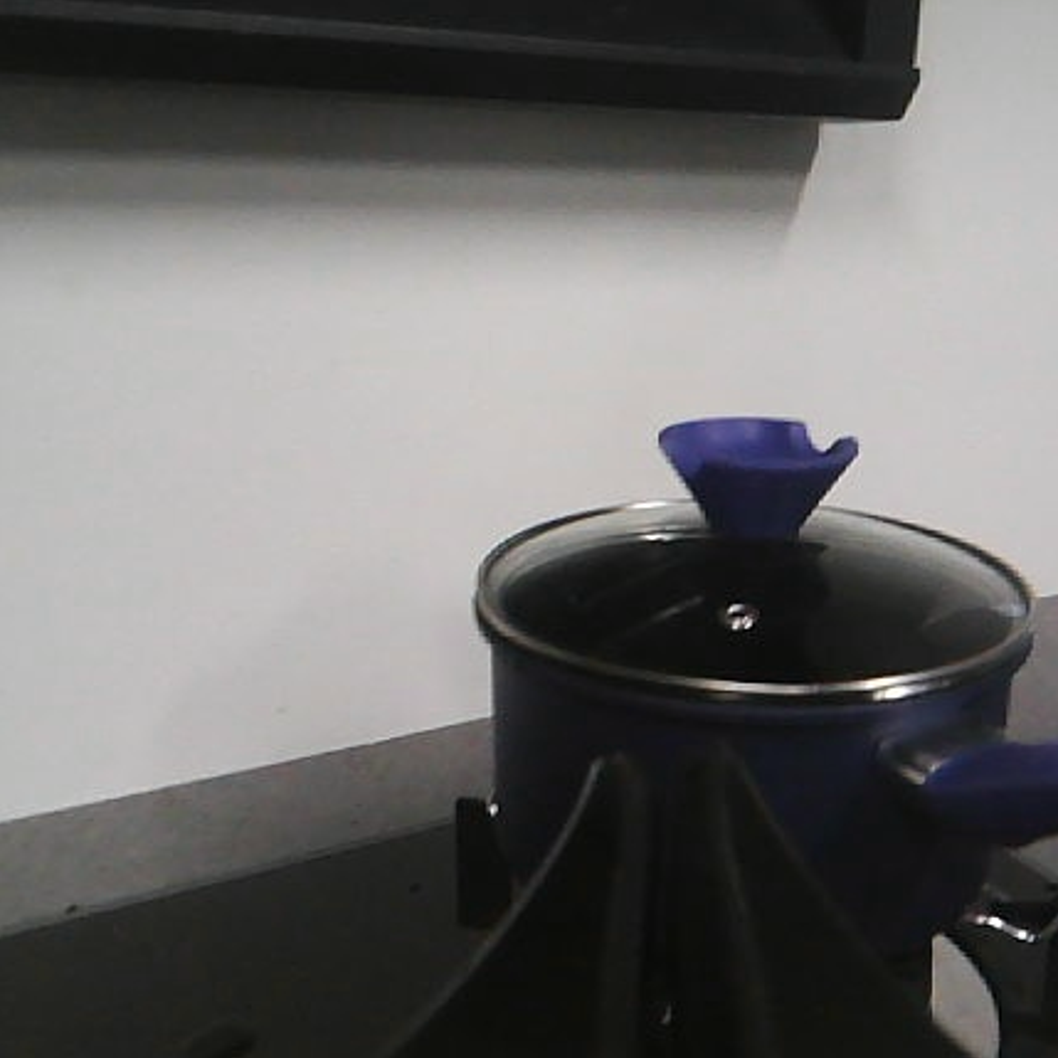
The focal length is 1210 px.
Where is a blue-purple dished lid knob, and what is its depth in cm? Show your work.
Location: (755, 474)
Edge pixels: (758, 420), (758, 538)
Size in the image = 538 − 420 = 118 px
Actual size ≈ 3.6 cm
Depth = focal length × actual size / size in the image = 1210 × 3.6 / 118 = 36.9 cm
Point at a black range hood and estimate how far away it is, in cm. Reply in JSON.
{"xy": [778, 35], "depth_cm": 56.9}
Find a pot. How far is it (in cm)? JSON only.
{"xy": [593, 620], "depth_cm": 34.1}
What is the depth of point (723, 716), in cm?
29.8
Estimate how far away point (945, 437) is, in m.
0.754
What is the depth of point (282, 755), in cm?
58.3
